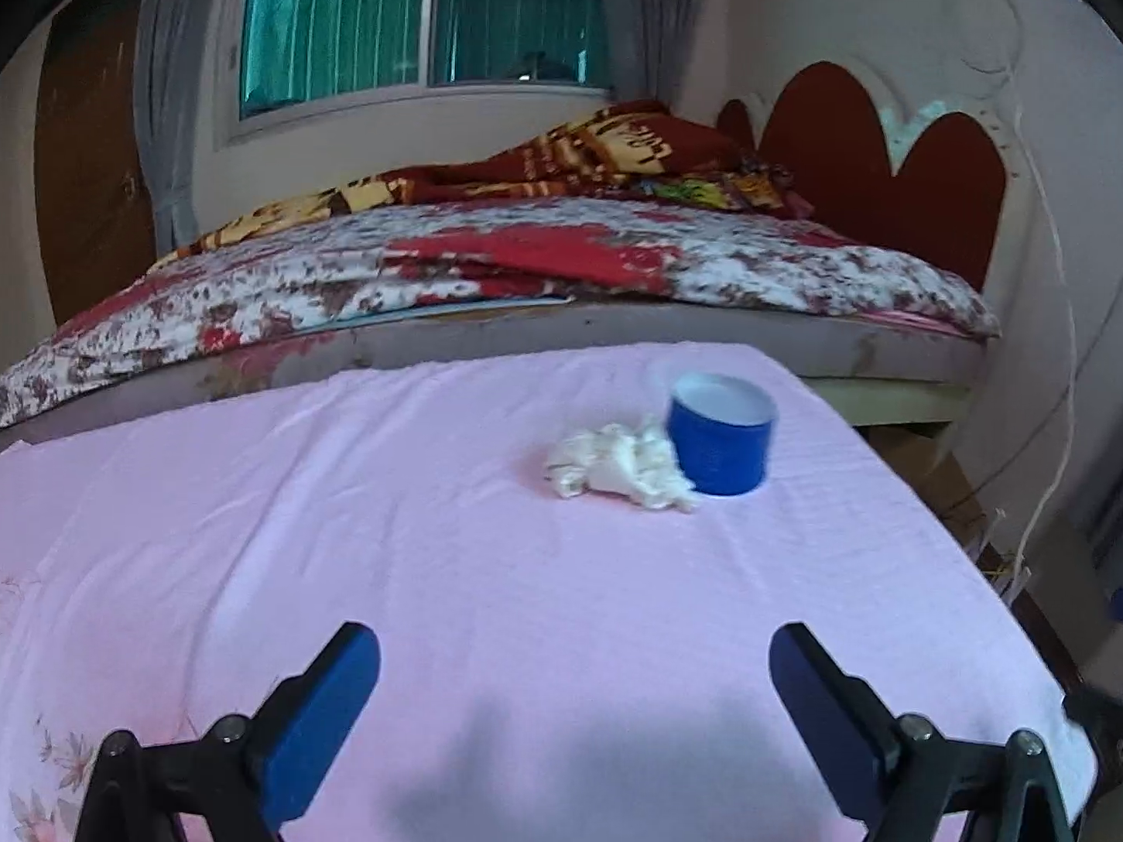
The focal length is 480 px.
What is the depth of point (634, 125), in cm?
112.4
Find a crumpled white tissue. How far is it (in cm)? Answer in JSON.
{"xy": [621, 470], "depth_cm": 27.0}
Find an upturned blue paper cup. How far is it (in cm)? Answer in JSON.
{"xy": [722, 445], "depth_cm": 27.6}
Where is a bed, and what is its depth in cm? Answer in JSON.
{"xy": [508, 275], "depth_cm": 46.6}
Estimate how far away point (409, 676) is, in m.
0.195
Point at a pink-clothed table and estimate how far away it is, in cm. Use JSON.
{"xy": [508, 623], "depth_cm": 22.0}
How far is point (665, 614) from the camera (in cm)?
22.6
